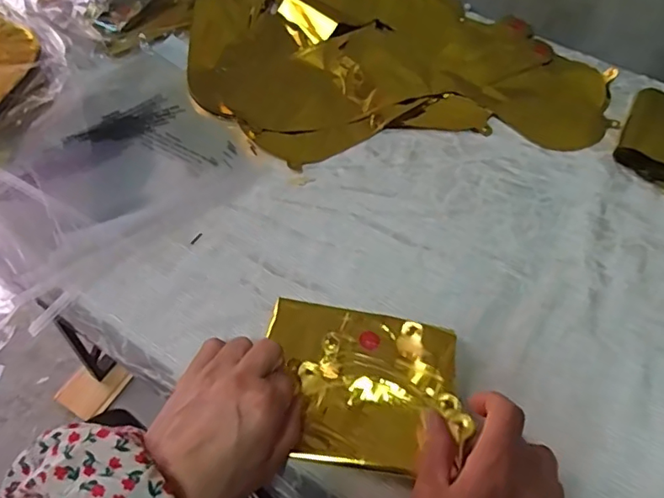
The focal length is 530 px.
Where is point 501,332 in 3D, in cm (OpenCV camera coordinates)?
(13.4, 6.6, 43.3)

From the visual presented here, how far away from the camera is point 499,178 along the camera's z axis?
0.53 m

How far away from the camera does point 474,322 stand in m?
0.44

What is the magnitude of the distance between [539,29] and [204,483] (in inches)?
25.41

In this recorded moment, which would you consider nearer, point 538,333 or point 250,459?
point 250,459

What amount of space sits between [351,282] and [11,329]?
102.9 centimetres

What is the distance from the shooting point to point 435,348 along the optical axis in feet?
1.31

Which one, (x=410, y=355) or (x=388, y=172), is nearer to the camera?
(x=410, y=355)

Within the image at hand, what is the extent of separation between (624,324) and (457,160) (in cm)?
21.1

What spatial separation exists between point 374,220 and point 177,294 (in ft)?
0.62

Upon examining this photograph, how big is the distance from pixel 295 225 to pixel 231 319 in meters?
0.11

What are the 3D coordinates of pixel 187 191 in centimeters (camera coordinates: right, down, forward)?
(-13.5, -5.4, 47.8)

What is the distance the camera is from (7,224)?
424 millimetres

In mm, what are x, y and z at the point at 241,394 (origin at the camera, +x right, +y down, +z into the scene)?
(-54, 85, 311)

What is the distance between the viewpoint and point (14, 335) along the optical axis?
1.15m

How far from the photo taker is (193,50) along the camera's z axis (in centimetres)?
57.4

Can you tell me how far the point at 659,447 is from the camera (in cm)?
39.0

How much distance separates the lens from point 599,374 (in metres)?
0.42

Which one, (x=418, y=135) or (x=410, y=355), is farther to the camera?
(x=418, y=135)

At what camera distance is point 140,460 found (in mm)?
275

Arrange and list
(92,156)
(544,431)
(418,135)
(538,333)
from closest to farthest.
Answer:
(544,431) → (538,333) → (92,156) → (418,135)

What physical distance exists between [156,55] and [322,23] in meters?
0.20

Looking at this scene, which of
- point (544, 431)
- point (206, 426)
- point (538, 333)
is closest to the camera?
point (206, 426)
